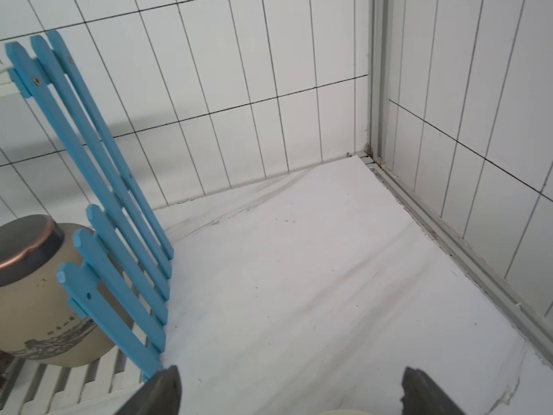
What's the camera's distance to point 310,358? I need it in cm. Approximately 30.7 centimetres.
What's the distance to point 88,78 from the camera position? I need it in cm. Approximately 49.4 centimetres.
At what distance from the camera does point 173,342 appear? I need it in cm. Approximately 35.3 centimetres.
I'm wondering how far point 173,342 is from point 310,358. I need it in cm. Approximately 16.5 centimetres.
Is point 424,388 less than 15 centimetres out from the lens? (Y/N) Y.
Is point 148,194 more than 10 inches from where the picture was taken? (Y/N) Y.
